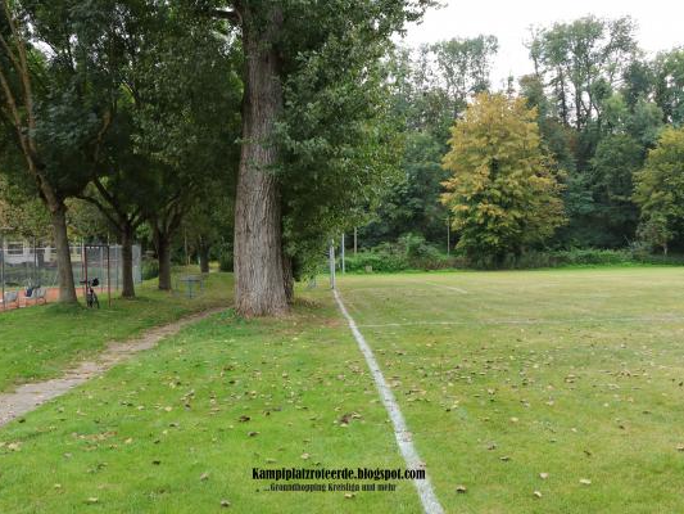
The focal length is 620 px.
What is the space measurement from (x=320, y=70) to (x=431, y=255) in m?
47.2

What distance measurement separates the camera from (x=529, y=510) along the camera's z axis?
4327mm

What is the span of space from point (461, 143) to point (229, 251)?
1003 inches

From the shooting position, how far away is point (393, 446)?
5.73 meters

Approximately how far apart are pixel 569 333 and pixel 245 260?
804cm

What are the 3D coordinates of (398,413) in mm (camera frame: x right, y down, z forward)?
(632, 1747, 6937)

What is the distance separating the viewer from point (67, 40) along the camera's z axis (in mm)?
18333

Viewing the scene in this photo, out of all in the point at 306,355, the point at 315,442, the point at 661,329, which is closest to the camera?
the point at 315,442

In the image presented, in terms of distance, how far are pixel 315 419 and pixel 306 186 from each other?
1097 centimetres

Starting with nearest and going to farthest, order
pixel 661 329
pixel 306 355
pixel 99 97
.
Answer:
pixel 306 355 → pixel 661 329 → pixel 99 97

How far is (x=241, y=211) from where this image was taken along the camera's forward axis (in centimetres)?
1627

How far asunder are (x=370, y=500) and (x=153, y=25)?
17814mm

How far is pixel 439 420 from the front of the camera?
661cm

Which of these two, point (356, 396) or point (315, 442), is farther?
point (356, 396)

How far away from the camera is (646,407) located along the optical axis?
7073 mm

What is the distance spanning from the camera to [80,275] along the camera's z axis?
96.0ft

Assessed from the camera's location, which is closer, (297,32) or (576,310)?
(297,32)

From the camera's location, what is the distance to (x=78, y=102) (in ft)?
60.2

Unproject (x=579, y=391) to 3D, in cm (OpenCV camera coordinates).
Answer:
(305, 172, 798)

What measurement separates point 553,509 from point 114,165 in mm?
21188

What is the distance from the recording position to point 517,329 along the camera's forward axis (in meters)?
14.4

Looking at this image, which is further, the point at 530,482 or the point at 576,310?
the point at 576,310

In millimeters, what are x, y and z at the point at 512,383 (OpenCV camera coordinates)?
(2333, 1728, 8473)
